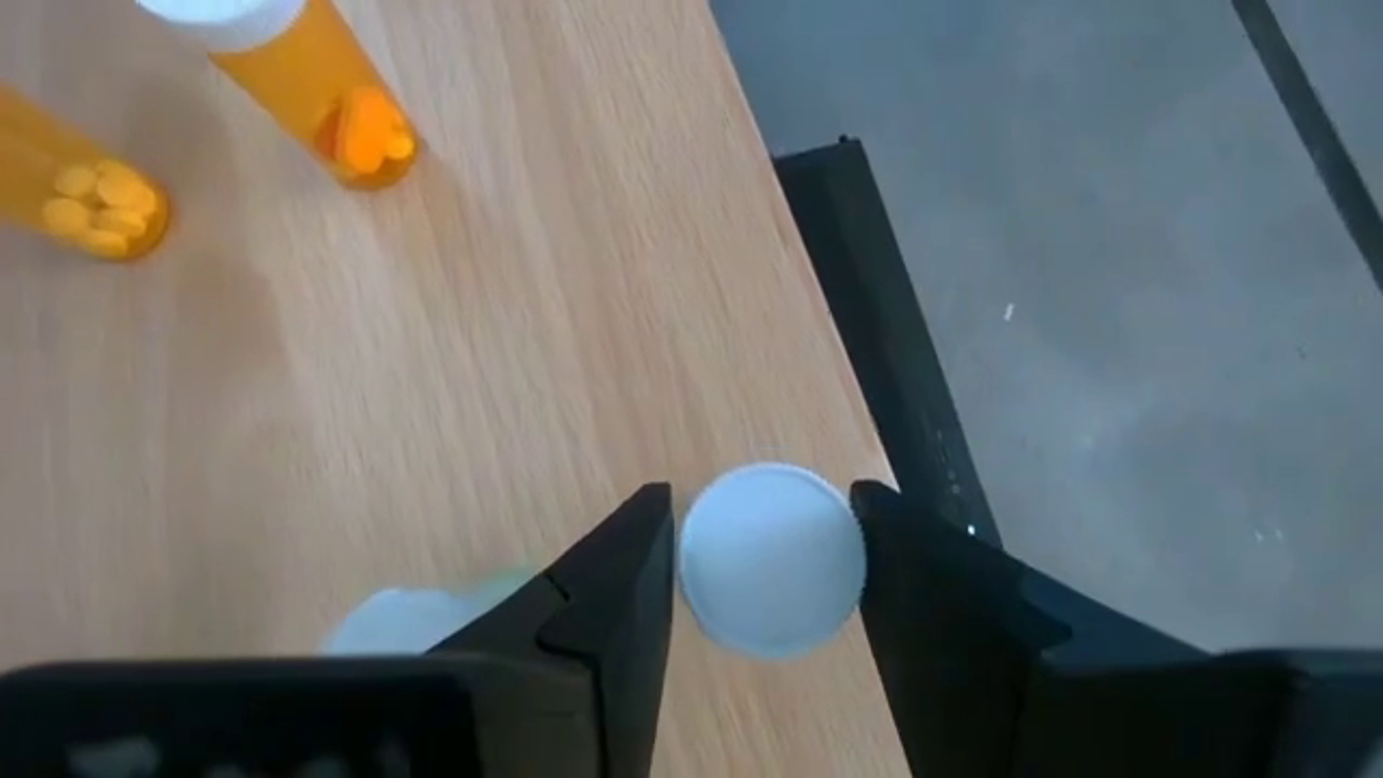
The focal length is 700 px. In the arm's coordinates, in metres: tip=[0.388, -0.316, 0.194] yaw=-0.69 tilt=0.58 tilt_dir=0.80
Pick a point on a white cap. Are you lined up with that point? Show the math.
White cap: pixel (770, 554)
Spot straight below the gripper: (772, 507)
Error right in the picture ≈ -0.003 m
Error up in the picture ≈ -0.007 m
Picture right, in the arm's axes = (cos(yaw), sin(yaw)) = (cos(-0.69), sin(-0.69)) = (0.771, -0.637)
Picture up, in the arm's axes = (-sin(yaw), cos(yaw)) = (0.637, 0.771)
Move = error right * picture right + error up * picture up = -0.003 * (0.771, -0.637) + (-0.007) * (0.637, 0.771) = (-0.007, -0.003) m
New position = tip + move = (0.388, -0.316) + (-0.007, -0.003) = (0.381, -0.319) m
Length of the move = sqrt((-0.007)^2 + (-0.003)^2) = 0.008 m
Lined up (within 0.02 m)? 0.008 < 0.02, so yes
